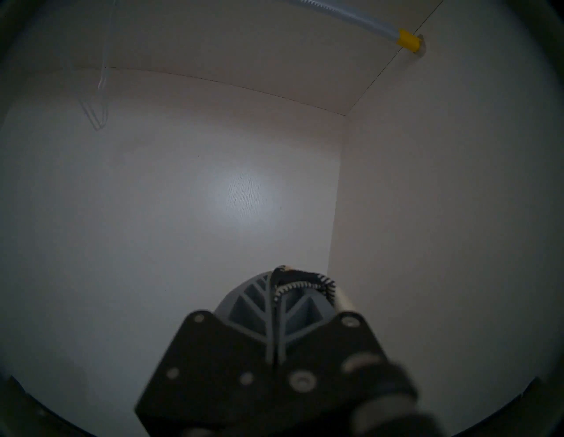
**Question:** closest to cam between the surface at <473, 352> and the surface at <121, 49>?
**Answer:** the surface at <473, 352>

**Question:** Of the two, the surface at <307, 278> and the surface at <153, 171>, which one is farther back?
**Answer:** the surface at <153, 171>

**Question:** Would you say the surface at <476, 301> is behind the surface at <277, 189>, depth-wise, from the camera's view? (yes/no)
**Answer:** no

**Question:** Can you tell how far the surface at <286, 184> is from the camera?
**Answer:** about 47.0 centimeters

